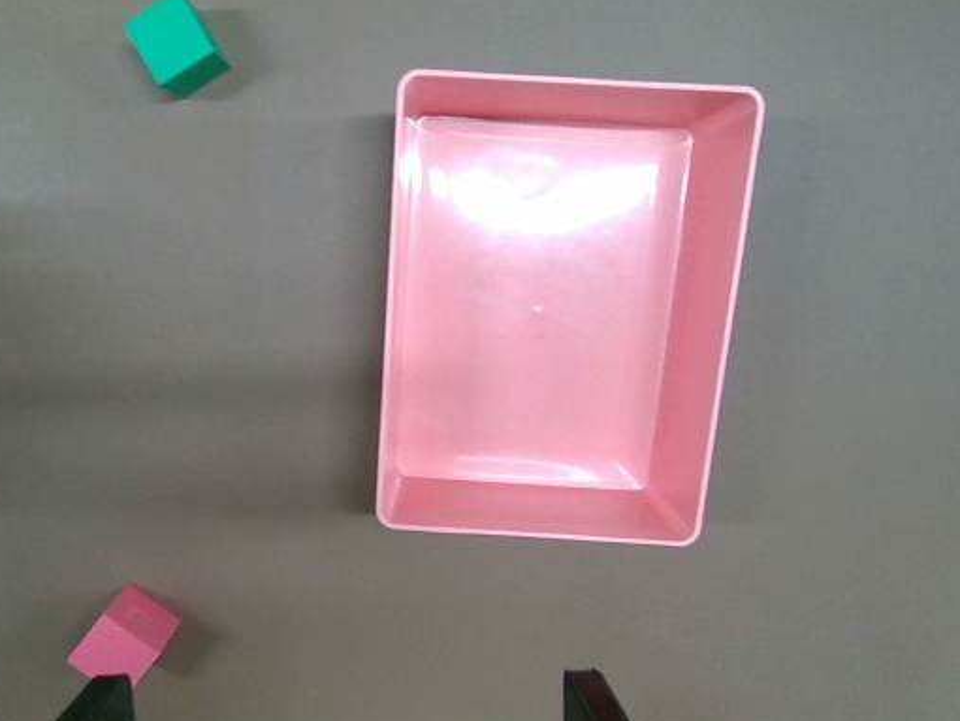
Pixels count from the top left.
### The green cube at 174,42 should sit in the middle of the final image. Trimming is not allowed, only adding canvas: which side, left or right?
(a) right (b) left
(b) left

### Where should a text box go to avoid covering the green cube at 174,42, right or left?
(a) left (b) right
(b) right

